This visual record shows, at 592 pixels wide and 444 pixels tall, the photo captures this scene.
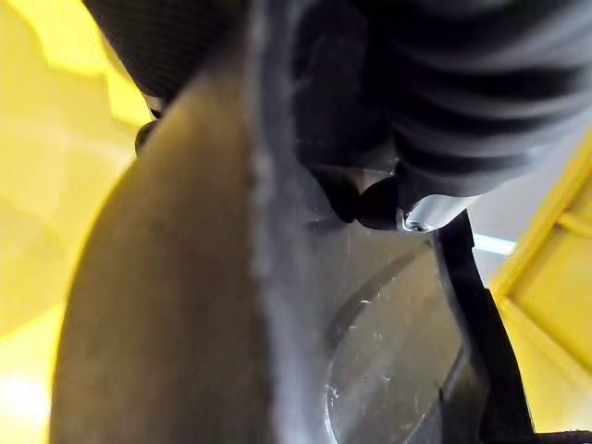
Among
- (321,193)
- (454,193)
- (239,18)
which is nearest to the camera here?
(239,18)

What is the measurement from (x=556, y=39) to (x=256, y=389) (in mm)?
63

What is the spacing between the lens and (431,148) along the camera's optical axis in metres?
0.06

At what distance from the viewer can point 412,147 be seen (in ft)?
0.21

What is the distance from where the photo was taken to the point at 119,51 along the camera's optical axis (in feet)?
0.23

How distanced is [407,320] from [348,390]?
0.132 feet

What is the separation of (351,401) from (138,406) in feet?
0.18

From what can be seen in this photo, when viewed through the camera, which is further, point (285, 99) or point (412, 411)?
point (412, 411)

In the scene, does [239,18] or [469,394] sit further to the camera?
[469,394]

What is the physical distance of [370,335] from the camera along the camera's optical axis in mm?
96

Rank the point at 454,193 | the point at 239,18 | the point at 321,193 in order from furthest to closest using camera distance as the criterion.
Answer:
the point at 321,193
the point at 454,193
the point at 239,18

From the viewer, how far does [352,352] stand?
85mm

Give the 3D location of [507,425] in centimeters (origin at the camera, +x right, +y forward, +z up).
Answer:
(4.7, 6.1, -4.4)

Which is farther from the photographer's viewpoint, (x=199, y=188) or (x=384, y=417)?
(x=384, y=417)

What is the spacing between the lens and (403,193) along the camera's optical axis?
80 mm

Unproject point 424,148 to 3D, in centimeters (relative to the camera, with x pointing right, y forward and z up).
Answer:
(2.8, 6.2, 1.9)

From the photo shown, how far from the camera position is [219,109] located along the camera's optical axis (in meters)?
0.05

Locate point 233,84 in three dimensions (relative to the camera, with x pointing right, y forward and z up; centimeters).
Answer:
(-1.3, 5.2, 2.8)

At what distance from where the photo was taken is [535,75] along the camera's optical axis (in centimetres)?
3.5

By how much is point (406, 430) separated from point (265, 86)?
9.7cm

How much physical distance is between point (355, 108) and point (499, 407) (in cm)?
8.1

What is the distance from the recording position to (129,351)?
54mm

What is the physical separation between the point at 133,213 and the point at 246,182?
31 mm
